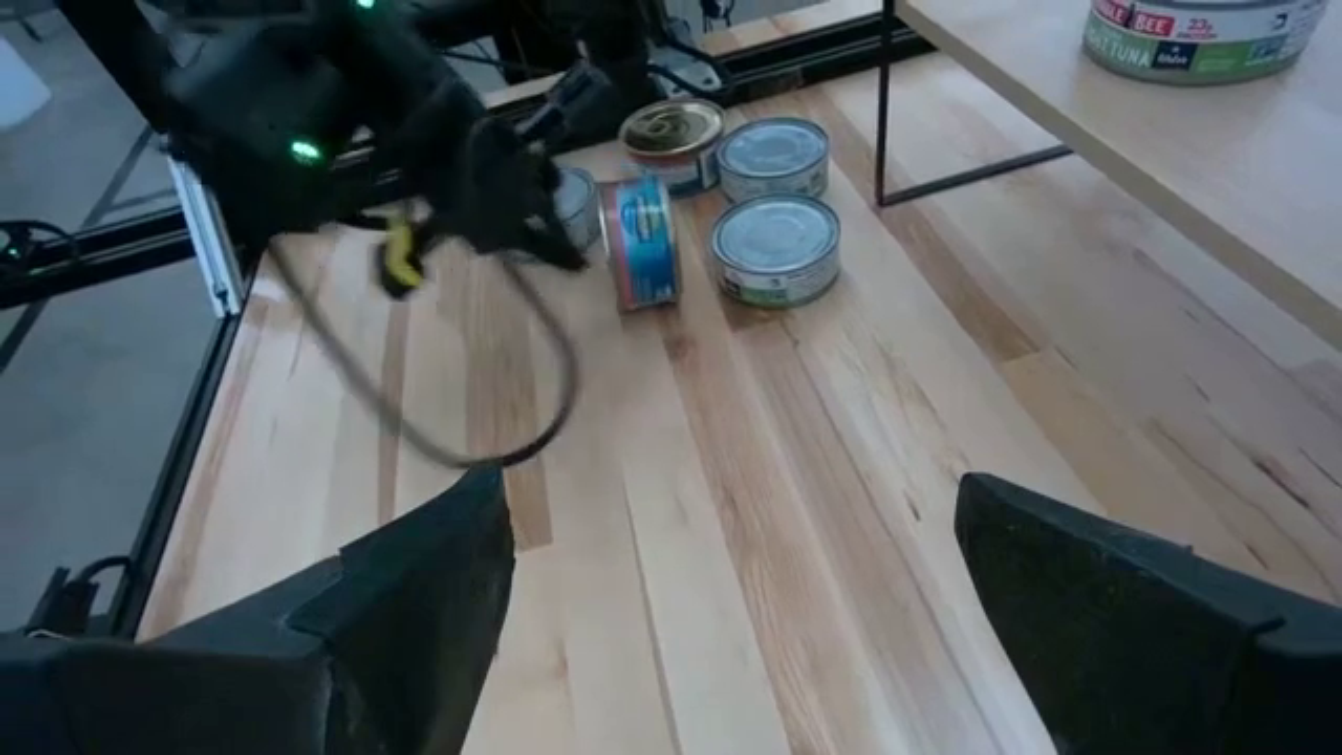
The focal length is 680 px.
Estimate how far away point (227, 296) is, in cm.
55.5
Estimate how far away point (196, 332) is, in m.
0.547
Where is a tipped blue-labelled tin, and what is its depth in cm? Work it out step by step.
Position in the image: (642, 240)
Endpoints: (632, 179), (648, 306)
Apparent size = sqrt((648 - 632)**2 + (306 - 179)**2) = 128 px
True size ~ 8.4 cm
Distance = focal length * true size / apparent size = 680 * 8.4 / 128 = 44.6 cm
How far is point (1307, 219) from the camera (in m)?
0.223
